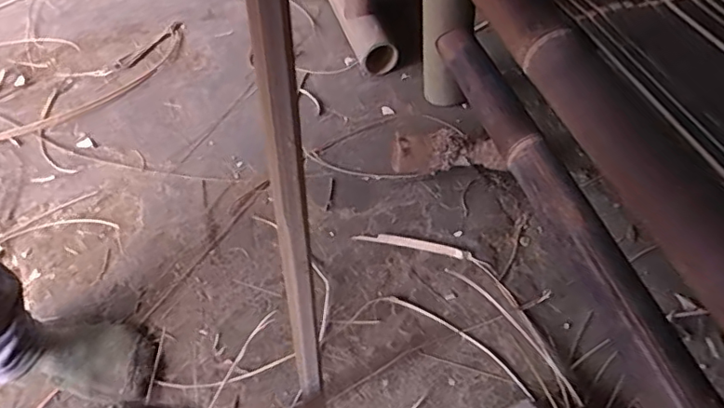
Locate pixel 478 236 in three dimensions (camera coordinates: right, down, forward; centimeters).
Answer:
(18.0, 4.9, 83.5)

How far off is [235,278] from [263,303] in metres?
0.06

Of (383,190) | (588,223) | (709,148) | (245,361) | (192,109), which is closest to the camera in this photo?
(709,148)

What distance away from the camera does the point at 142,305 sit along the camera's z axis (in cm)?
79.4

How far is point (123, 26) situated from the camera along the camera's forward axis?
47.49 inches

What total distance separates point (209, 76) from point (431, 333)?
0.69 metres

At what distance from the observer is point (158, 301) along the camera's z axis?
2.617 feet

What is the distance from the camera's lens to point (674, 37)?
1.923 feet

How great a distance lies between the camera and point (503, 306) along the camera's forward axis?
30.02 inches

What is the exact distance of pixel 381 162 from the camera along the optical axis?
0.93 meters

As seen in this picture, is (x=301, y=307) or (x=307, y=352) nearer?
(x=301, y=307)

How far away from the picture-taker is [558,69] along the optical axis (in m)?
0.57

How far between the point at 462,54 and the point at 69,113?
75.2 centimetres

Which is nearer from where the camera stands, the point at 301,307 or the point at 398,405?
the point at 301,307

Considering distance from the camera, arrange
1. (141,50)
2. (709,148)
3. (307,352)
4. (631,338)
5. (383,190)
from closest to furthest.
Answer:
(307,352) < (709,148) < (631,338) < (383,190) < (141,50)

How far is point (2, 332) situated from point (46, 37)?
798mm

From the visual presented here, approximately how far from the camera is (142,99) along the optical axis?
1058 mm

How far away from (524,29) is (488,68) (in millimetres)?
185

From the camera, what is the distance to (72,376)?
27.17 inches

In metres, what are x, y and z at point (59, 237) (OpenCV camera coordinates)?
(-0.493, 0.054, 0.880)

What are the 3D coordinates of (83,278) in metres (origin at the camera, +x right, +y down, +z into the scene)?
(-0.428, 0.115, 0.832)

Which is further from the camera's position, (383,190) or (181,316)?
(383,190)

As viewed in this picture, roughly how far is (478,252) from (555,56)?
0.34 m
